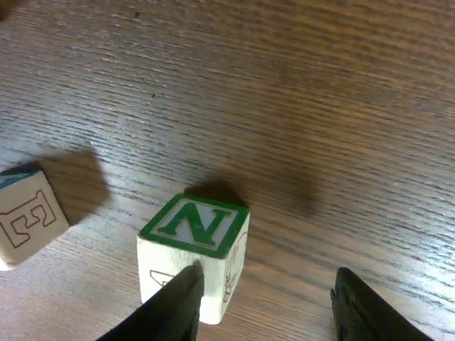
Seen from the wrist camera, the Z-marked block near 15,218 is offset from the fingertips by 99 mm left.
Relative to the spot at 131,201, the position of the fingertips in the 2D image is lower.
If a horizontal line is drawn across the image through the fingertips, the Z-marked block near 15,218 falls above it.
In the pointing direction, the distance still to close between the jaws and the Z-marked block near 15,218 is 29 mm.
